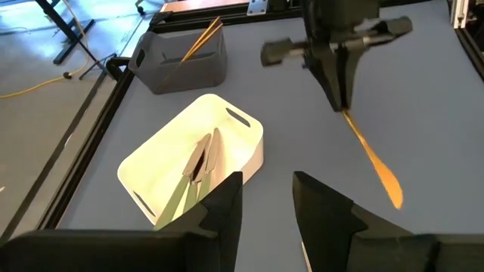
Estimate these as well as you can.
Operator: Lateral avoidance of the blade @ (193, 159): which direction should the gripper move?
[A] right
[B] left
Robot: A
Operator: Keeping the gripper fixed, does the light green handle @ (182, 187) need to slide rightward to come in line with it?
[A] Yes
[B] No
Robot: A
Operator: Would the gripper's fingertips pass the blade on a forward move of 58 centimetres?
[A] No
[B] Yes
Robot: B
